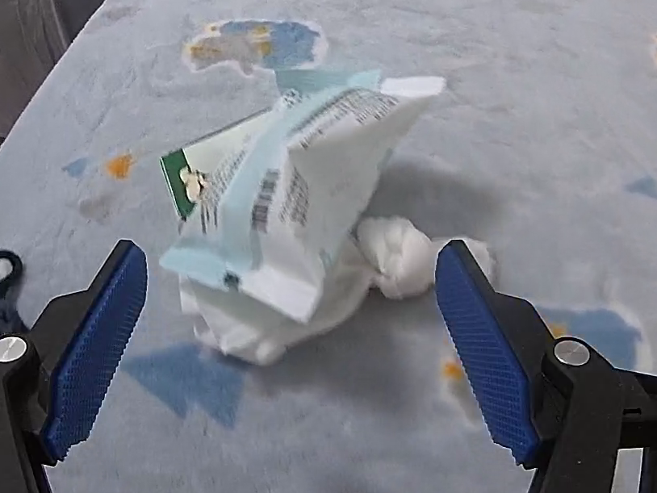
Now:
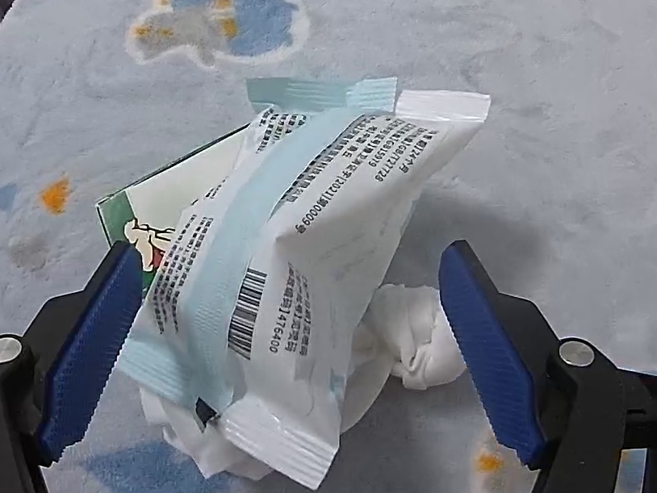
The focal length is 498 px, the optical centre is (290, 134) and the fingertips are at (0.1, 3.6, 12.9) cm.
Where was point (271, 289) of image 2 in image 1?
[281, 185]
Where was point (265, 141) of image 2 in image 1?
[284, 108]
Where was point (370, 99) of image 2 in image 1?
[361, 82]
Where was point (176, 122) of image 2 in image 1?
[221, 113]
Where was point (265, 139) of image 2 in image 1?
[285, 107]
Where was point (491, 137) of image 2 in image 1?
[461, 126]
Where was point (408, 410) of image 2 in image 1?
[386, 321]
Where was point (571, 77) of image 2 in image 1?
[535, 84]
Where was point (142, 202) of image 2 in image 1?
[194, 155]
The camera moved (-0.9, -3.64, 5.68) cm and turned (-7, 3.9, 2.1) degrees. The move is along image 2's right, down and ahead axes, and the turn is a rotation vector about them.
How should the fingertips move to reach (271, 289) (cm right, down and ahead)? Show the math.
Same point in image 1: (281, 185)
Lens distortion: small
Without the rotation = (281, 185) rotated by (7, -3.9, -2.1) degrees = (248, 125)
Shift in y = 125 - 289 = -164 px
Pixels from centre = 125 - 134 = -9 px
Depth = (focal length * move down - pixels from centre * move ahead) / shift = (498 * (-3.64) - (-9) * 5.68) / (-164) = (-1812.72 - (-51.12)) / (-164) = -1761.6 / (-164) = 10.7 cm
Right of the camera: about -0.4 cm
Down from the camera: about 3.5 cm
From the fingertips = (right, down, depth) - fingertips = (-0.4, 3.5, 10.7) - (0.1, 3.6, 12.9) = (-0.5, -0.1, -2.2) cm
Between the fingers? yes
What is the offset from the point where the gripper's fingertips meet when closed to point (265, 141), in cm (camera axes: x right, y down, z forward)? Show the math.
Same point in image 1: (284, 108)
Lens distortion: small
Without the rotation = (284, 108) rotated by (7, -3.9, -2.1) degrees = (248, 47)
Shift in y = 47 - 141 = -94 px
Pixels from centre = 47 - 134 = -87 px
Depth = (focal length * move down - pixels from centre * move ahead) / shift = (498 * (-3.64) - (-87) * 5.68) / (-94) = (-1812.72 - (-494.16)) / (-94) = -1318.56 / (-94) = 14.0 cm
Right of the camera = (x - centre x) * depth / focal length = (265 - 290) * 14.0 / 498 = -0.7 cm
Down from the camera = (y - centre y) * depth / focal length = (141 - 134) * 14.0 / 498 = 0.2 cm
From the fingertips = (right, down, depth) - fingertips = (-0.7, 0.2, 14.0) - (0.1, 3.6, 12.9) = (-0.8, -3.4, 1.1) cm
Between the fingers? no
